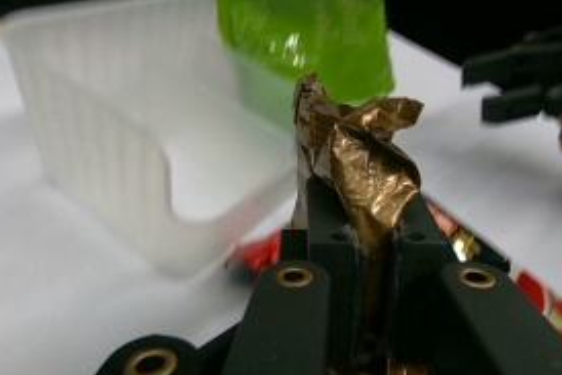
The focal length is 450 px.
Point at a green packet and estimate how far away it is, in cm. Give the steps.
Location: (310, 11)
Edges: (218, 17), (384, 17)
Size in pixels = 384 - 218 = 166 px
True size ≈ 12.2 cm
Depth = focal length * true size / size in pixels = 450 * 12.2 / 166 = 33.1 cm
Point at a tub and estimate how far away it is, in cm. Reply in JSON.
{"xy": [119, 117], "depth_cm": 19.0}
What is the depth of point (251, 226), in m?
0.276
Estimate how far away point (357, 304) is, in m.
0.084
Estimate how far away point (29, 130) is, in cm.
29.6
